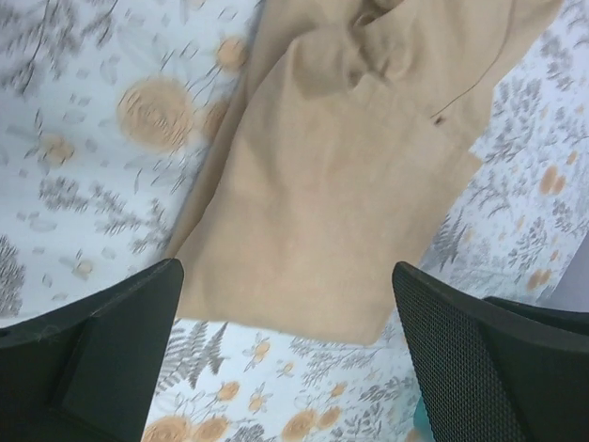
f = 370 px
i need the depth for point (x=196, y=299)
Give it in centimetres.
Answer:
22.3cm.
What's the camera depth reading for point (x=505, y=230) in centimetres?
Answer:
46.7cm.
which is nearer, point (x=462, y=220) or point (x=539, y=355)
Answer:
Point (x=539, y=355).
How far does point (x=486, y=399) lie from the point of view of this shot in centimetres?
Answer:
7.9cm.
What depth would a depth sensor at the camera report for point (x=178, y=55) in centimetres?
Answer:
19.2cm.
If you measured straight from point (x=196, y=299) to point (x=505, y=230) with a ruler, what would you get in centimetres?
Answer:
40.9cm.
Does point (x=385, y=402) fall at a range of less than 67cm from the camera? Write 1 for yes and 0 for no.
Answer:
1
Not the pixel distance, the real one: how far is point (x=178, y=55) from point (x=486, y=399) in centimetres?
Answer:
19.8cm.
